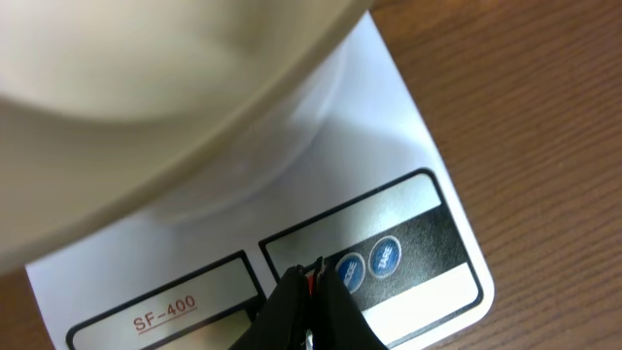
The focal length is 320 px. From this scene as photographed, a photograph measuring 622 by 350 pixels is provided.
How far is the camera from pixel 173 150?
0.10m

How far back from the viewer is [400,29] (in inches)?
5.54

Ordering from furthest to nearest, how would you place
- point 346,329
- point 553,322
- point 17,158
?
point 553,322 > point 17,158 > point 346,329

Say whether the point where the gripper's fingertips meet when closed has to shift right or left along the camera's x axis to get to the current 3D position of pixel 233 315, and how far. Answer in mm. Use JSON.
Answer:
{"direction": "left", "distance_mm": 27}

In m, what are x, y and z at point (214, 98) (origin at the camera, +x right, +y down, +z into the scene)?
(-0.033, -0.026, 0.105)

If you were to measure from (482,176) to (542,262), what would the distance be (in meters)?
0.04

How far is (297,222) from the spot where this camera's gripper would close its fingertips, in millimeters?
25

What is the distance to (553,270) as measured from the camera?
13.1 cm

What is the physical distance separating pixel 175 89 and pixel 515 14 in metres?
0.15

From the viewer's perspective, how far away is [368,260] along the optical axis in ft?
0.37

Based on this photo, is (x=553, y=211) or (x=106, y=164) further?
(x=553, y=211)

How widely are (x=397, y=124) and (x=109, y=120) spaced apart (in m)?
0.10

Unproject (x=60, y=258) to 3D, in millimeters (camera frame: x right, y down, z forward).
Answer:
(-89, 29, 110)

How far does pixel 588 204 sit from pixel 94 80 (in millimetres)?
199

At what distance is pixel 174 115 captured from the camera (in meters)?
0.10

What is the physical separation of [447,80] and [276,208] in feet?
0.31

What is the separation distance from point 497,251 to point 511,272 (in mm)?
11

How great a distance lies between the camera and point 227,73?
10.6 cm

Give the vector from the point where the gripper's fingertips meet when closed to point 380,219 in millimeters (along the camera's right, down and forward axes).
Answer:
(25, -18, 19)

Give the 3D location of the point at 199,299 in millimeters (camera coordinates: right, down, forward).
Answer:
(-40, 44, 111)

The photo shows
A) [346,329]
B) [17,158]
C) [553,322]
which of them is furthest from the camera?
[553,322]

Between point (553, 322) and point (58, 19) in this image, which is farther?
point (553, 322)

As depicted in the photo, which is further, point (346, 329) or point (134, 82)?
point (134, 82)

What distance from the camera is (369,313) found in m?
0.11

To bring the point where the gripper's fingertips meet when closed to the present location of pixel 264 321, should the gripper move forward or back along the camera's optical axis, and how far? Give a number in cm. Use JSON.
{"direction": "back", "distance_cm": 3.3}

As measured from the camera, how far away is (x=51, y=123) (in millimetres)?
100

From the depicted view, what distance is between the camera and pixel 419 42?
0.14 meters
